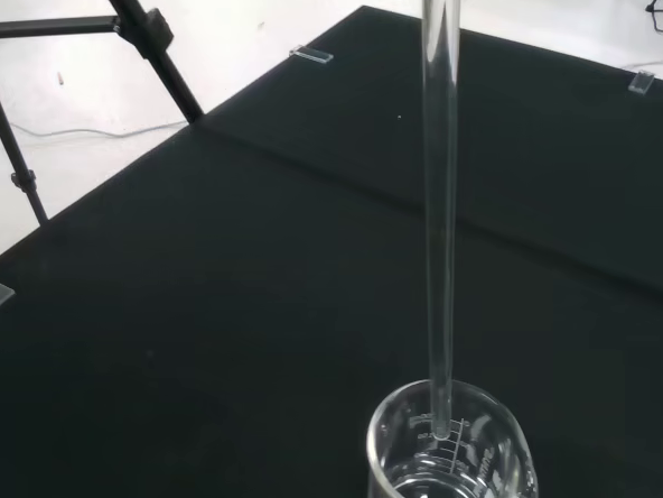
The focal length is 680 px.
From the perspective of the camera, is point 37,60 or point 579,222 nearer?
point 579,222

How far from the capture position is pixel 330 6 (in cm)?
273.9

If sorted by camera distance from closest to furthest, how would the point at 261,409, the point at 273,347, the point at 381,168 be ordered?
the point at 261,409 → the point at 273,347 → the point at 381,168

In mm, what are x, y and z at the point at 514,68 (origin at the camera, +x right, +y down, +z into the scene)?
(199, -196, 743)

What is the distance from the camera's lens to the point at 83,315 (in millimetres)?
471

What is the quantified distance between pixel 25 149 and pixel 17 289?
63.14 inches

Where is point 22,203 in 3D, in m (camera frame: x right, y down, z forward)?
(-0.792, -0.117, 1.784)

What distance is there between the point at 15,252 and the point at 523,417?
379mm

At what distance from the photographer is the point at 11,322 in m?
0.47

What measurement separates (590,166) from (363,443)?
13.81 inches

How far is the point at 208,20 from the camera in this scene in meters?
2.63

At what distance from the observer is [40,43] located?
241.4 cm

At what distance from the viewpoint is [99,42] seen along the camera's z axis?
7.947 feet

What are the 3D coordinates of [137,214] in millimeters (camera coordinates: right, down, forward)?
(-155, -27, 552)

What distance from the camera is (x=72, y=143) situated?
6.443 feet

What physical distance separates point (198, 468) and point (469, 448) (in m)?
0.15

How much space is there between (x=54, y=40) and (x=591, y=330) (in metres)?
2.41

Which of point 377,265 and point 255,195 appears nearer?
point 377,265

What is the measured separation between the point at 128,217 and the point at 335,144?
7.77 inches

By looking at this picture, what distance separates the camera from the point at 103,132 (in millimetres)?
2004

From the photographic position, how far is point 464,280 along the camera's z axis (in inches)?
19.60

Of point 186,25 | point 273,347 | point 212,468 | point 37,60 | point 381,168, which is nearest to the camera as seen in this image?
point 212,468

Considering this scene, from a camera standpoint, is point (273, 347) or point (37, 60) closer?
point (273, 347)
